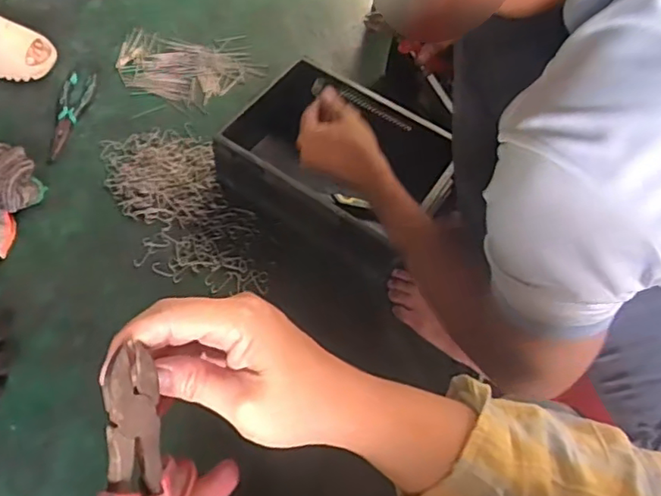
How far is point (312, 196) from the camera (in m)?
0.900
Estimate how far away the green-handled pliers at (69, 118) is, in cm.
104.0
